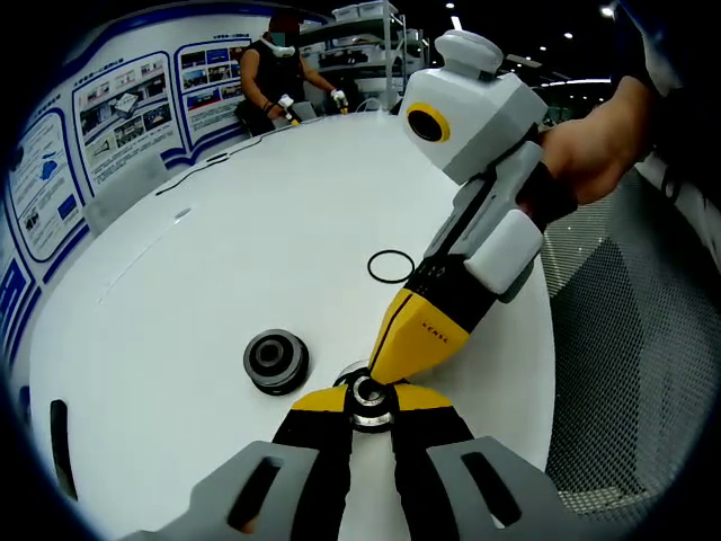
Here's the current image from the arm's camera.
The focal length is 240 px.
Does the surface at (207, 147) lie farther from the camera than the surface at (345, 375)? Write 1 for yes and 0 for no.
Answer:
1
i need the depth for the small wheel at (371, 402)
Answer in cm. No need to be exact.
Answer:
about 12 cm
What is the direct line distance between the surface at (302, 227) and the small wheel at (371, 402), in cm? No need to be exact.
Answer:
about 22 cm
Judging by depth only, is the surface at (287, 319) nearer to the viewer than the surface at (302, 227)? Write 1 for yes and 0 for no.
Answer:
1
Is the camera closer to the surface at (237, 116) than to the surface at (501, 192)? Write 1 for yes and 0 for no.
Answer:
0
Report the point-to-point distance between the surface at (501, 192) and the surface at (370, 256). Answer in cm. No need to be exact.
Answer:
about 16 cm
Depth to the surface at (370, 256), please. Answer in cm. No need to be exact.
Answer:
about 24 cm
